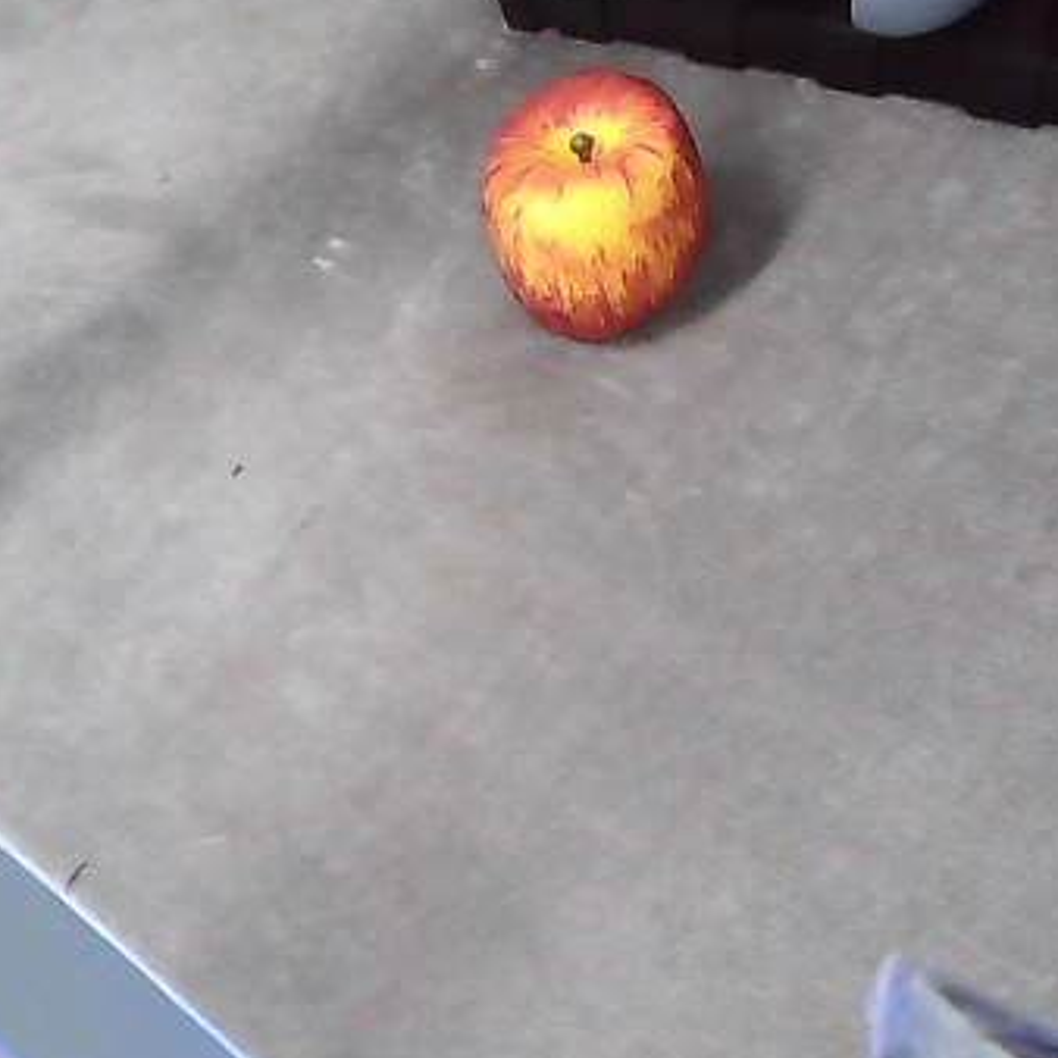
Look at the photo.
Input: width check, the apple at (596, 189) vs 5 centimeters: is it wider
Write 1 for yes and 0 for no.
Output: 1
